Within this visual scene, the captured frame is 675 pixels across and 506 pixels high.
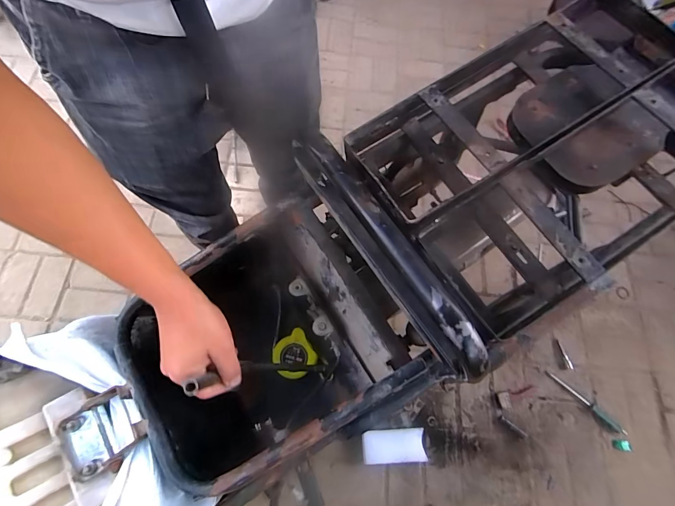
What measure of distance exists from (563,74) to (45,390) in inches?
32.91

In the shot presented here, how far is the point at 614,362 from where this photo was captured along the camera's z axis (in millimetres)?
1050

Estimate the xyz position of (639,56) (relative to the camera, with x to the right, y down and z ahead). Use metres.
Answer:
(0.473, -0.307, 0.562)

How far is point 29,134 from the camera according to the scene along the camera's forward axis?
0.257m

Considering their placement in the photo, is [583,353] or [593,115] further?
[583,353]

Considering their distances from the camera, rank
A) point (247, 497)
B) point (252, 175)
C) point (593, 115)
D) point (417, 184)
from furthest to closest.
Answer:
point (252, 175)
point (417, 184)
point (247, 497)
point (593, 115)

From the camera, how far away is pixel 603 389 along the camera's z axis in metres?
1.018

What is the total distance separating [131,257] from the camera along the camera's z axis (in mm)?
320

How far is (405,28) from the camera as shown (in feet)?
5.330

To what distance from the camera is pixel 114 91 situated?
1.344ft

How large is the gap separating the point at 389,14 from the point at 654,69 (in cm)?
136.6

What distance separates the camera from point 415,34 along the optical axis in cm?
162.6

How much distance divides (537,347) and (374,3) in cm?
158.0

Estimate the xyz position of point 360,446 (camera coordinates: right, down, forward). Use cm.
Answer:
(6.1, 50.9, 94.6)

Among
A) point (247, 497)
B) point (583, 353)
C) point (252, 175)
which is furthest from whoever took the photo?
point (252, 175)

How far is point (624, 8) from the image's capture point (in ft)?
1.905

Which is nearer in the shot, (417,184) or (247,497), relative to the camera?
(247,497)

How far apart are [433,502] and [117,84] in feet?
3.547

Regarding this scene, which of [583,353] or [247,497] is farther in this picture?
[583,353]

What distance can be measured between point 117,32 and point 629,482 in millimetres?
1374

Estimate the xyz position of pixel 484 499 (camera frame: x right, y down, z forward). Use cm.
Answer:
(37.3, 62.4, 90.9)

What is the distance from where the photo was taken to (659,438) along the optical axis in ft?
3.145

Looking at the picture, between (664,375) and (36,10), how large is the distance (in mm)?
1512
